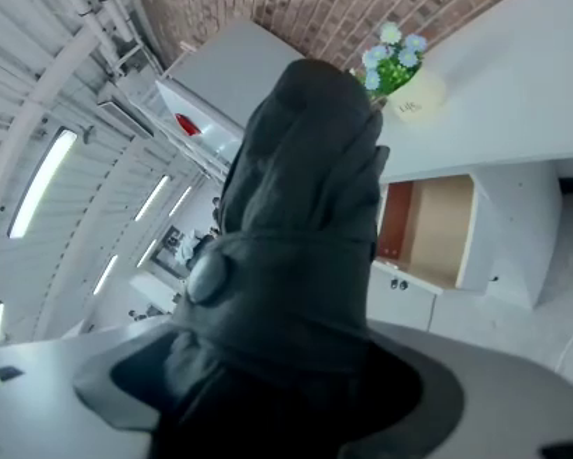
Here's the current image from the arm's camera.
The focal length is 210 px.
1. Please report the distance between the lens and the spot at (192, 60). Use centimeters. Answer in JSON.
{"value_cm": 69.1}
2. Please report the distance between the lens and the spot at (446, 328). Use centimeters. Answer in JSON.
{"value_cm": 73.0}
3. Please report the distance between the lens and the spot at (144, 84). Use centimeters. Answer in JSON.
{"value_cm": 168.2}
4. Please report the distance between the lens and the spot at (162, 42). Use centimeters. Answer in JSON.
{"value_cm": 133.9}
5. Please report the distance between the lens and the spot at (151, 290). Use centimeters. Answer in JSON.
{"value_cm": 487.0}
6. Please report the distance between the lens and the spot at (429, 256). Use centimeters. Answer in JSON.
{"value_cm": 52.7}
